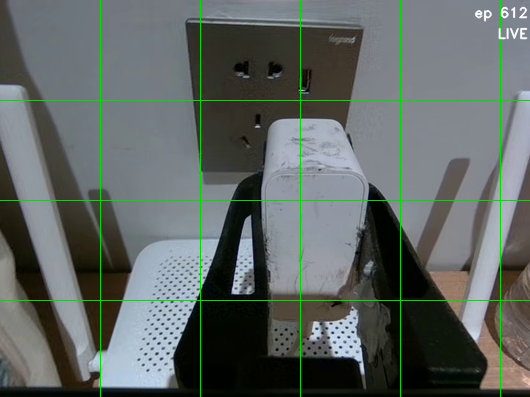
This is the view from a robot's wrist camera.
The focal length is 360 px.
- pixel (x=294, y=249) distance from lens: 0.108 m
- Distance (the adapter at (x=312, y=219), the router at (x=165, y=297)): 0.189 m
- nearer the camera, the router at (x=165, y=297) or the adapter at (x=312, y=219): The adapter
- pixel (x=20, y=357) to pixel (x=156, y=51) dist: 0.180 m
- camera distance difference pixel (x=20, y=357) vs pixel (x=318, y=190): 0.078 m
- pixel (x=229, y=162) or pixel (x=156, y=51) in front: Pixel (x=156, y=51)
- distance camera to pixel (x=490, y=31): 0.204 m
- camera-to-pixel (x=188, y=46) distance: 0.202 m
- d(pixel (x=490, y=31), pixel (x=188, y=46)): 0.174 m
